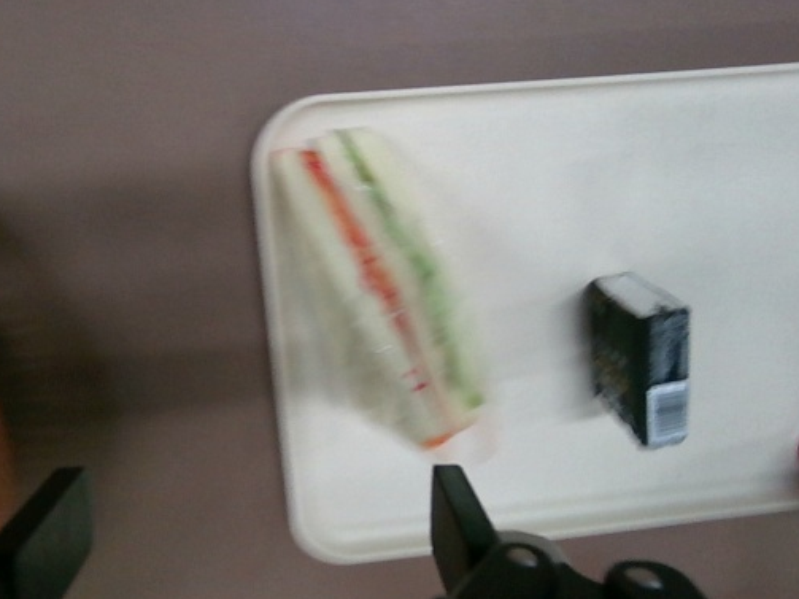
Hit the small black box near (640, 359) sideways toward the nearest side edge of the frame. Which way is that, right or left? Right.
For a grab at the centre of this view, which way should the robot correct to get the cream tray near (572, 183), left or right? Right.
